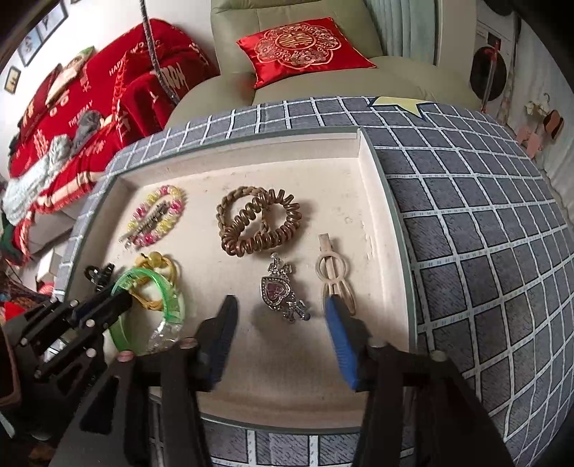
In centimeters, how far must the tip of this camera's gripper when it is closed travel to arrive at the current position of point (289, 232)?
4.9

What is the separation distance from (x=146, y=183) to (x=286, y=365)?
0.250m

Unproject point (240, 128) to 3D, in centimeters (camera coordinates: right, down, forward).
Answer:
(-5.2, -15.3, 25.6)

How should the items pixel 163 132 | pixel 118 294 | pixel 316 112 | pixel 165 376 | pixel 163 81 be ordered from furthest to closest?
pixel 163 81 > pixel 163 132 > pixel 316 112 > pixel 118 294 > pixel 165 376

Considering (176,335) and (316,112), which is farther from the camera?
(316,112)

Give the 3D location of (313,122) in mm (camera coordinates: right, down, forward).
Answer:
(39, -146, 232)

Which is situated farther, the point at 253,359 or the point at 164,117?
the point at 164,117

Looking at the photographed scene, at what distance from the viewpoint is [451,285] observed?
4.74 inches

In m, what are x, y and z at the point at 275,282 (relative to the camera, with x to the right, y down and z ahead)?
(-0.004, 0.024, 0.138)

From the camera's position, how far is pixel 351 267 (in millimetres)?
141

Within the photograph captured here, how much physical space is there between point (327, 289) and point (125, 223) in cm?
22.5

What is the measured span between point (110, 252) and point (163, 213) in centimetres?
8.1

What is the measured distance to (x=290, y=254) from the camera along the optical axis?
0.499ft

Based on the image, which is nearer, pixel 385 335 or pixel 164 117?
pixel 385 335

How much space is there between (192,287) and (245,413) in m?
0.096

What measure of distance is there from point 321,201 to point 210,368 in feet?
0.464

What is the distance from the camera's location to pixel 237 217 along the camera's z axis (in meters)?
0.153

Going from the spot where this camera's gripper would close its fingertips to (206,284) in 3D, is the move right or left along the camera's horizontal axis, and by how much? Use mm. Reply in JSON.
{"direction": "left", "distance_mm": 55}

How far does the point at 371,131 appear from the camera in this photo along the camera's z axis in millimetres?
210

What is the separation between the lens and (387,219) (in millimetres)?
128

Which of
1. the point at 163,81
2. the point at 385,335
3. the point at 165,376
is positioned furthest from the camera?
the point at 163,81

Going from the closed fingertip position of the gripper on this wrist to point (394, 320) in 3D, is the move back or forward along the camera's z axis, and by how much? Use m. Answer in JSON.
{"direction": "back", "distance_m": 0.019}

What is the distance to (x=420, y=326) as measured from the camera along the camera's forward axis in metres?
0.113

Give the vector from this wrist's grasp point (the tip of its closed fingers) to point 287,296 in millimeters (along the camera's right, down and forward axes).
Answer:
(3, -5, 5)

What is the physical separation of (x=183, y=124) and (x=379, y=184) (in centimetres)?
32.5

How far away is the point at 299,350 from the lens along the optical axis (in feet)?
0.397

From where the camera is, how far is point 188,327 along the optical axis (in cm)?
13.8
